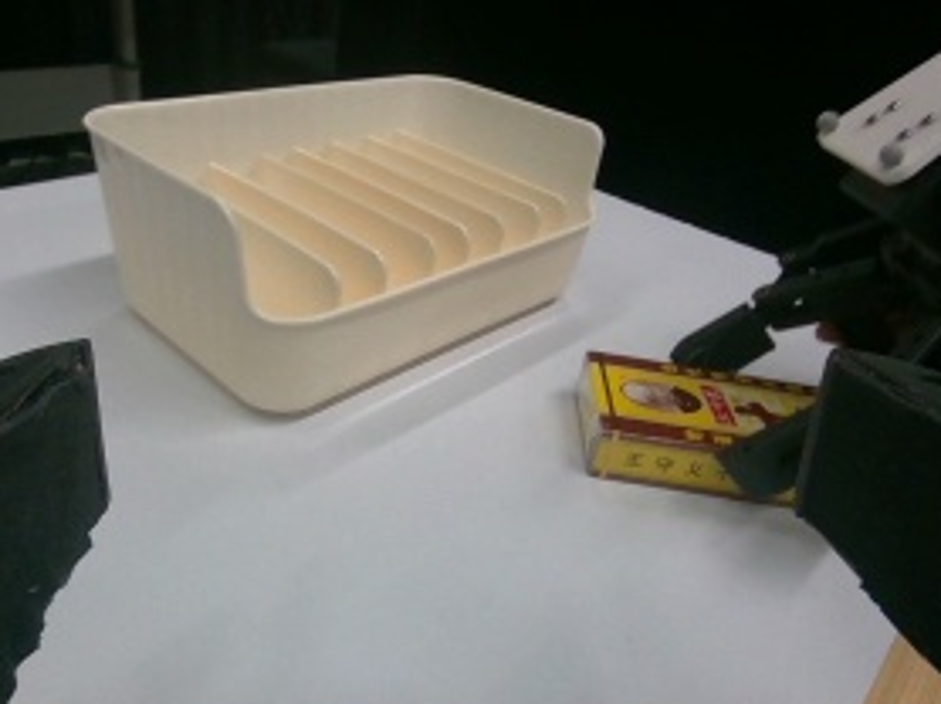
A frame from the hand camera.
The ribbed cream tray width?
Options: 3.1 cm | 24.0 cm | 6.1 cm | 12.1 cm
24.0 cm
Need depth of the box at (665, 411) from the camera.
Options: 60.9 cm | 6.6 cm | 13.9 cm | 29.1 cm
29.1 cm
